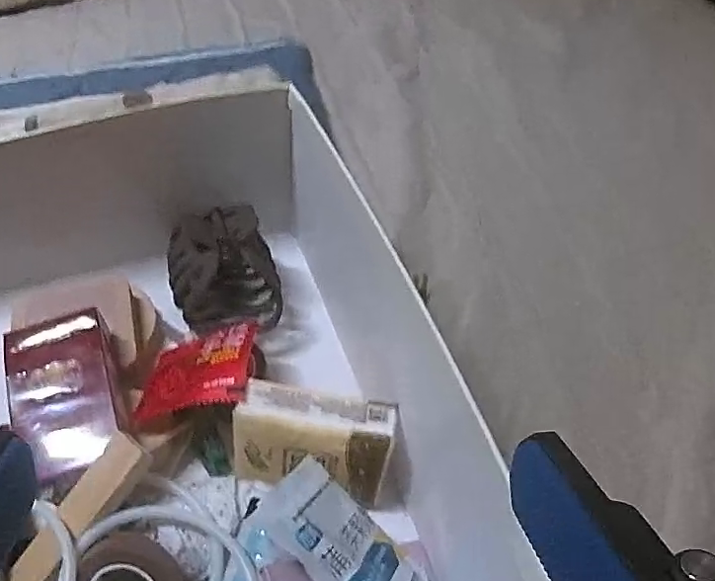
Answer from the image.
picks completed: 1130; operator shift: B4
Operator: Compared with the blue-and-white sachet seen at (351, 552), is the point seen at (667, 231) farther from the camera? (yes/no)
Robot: yes
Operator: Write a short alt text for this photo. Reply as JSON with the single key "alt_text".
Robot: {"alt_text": "An assortment of small packets, boxes and other items in a white box, with blue gripper fingers at the photo's edges"}
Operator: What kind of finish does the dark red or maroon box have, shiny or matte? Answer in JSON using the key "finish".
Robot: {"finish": "shiny"}
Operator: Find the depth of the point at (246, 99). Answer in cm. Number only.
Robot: 33.1
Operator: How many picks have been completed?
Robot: 1130 picks have been completed.
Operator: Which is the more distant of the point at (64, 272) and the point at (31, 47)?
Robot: point at (31, 47)
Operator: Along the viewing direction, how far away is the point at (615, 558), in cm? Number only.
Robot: 8.0
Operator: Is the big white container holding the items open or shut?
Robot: Open
